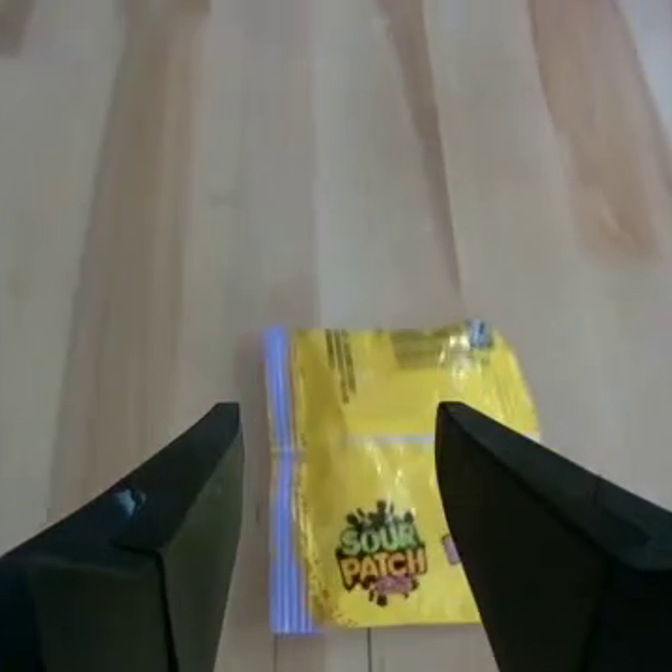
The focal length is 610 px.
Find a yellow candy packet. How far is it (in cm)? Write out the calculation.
Position in the image: (361, 381)
Edge pixels: (399, 331), (406, 624)
Size in pixels = √((406 - 399)² + (624 - 331)²) = 293 px
Physical size ≈ 7.7 cm
Distance = focal length × physical size / size in pixels = 610 × 7.7 / 293 = 16.0 cm
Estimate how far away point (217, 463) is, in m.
0.080
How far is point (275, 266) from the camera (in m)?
0.198
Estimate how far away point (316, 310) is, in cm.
19.1
